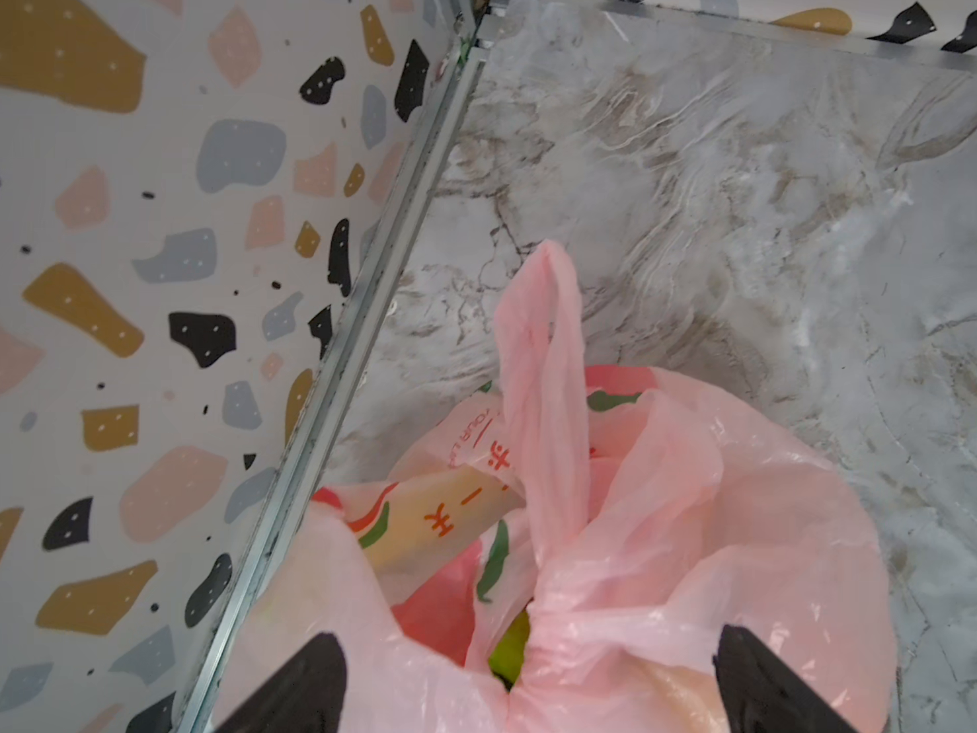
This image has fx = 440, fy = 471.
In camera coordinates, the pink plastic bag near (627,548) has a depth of 6 inches.
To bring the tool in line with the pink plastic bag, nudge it right.
